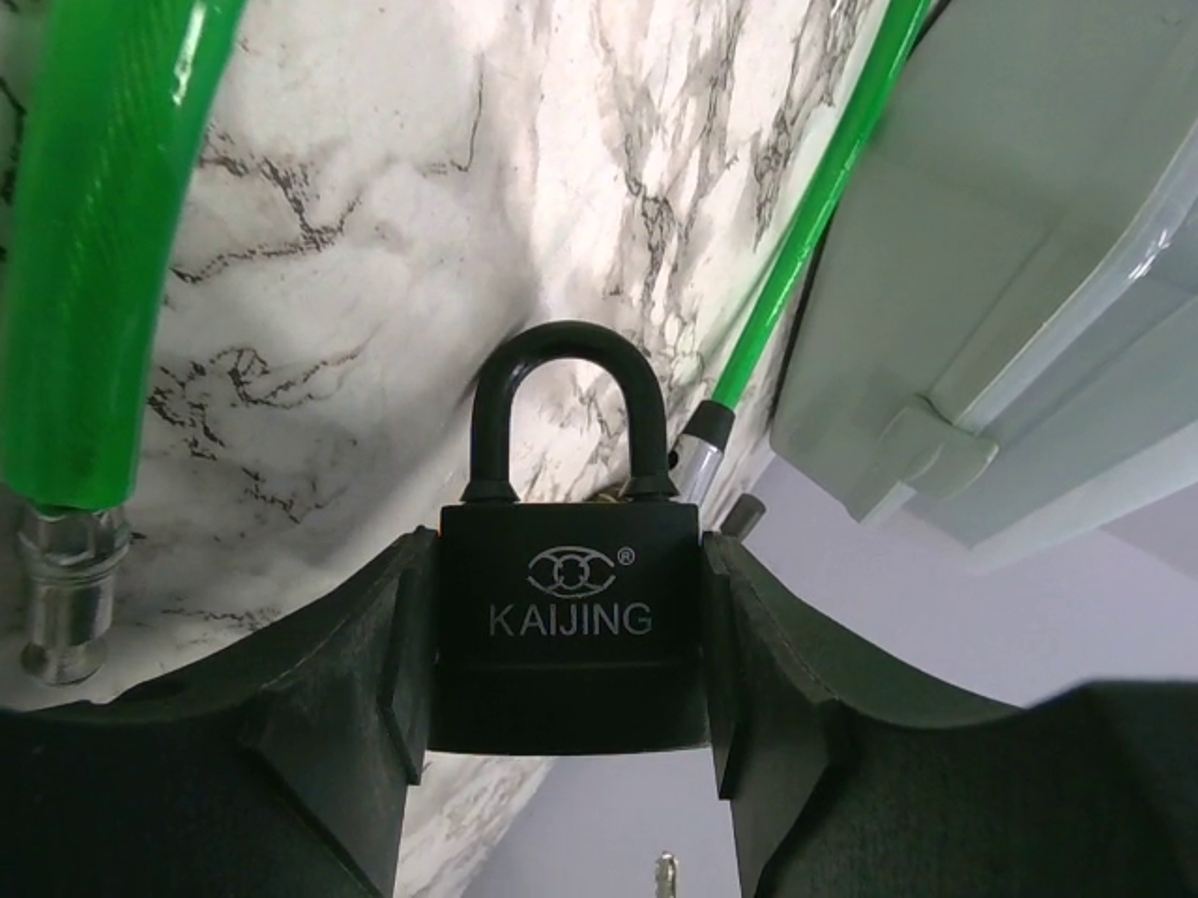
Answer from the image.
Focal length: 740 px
If the black padlock seen at column 568, row 607 and the silver cylinder seen at column 72, row 550 were both pushed leftward across the camera's view, which of the black padlock seen at column 568, row 607 or the silver cylinder seen at column 72, row 550 would be in the lead?
A. the black padlock
B. the silver cylinder
Answer: B
Approaching the silver cylinder seen at column 72, row 550 to sweep it apart from the black padlock seen at column 568, row 607: come at it from the left or right, in camera terms?
A. left
B. right
Answer: B
